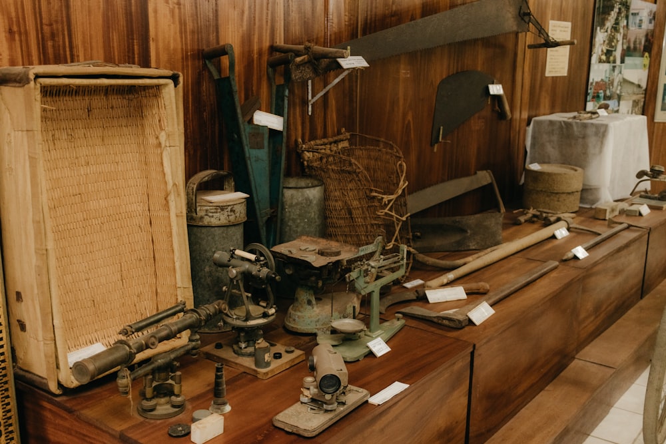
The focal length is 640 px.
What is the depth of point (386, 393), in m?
1.839
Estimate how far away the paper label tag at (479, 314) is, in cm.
245.7
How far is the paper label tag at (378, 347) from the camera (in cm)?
214.6
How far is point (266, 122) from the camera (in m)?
2.545
